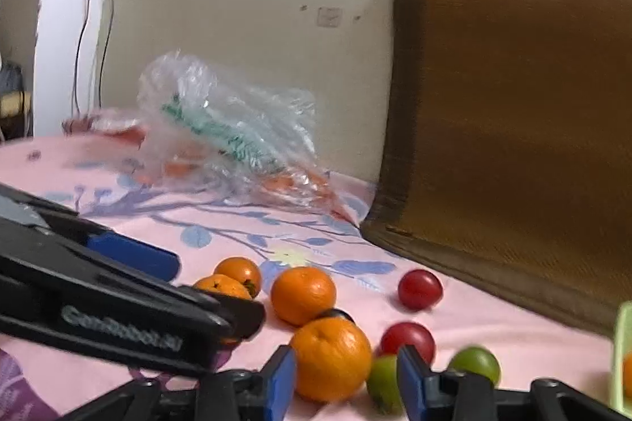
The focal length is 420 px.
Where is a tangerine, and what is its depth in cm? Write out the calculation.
Pixel: (239, 266)
Edge pixels: (223, 259), (261, 286)
Span in pixels = √((261 - 223)² + (286 - 259)²) = 47 px
Physical span ≈ 2.9 cm
Depth = focal length × physical span / span in pixels = 420 × 2.9 / 47 = 25.9 cm
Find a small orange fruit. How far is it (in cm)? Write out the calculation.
Pixel: (333, 352)
Edge pixels: (327, 318), (337, 401)
Span in pixels = √((337 - 327)² + (401 - 318)²) = 84 px
Physical span ≈ 3.8 cm
Depth = focal length × physical span / span in pixels = 420 × 3.8 / 84 = 19.0 cm
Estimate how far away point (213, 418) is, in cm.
7.4
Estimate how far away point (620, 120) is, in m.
0.304
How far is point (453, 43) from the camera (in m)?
0.371
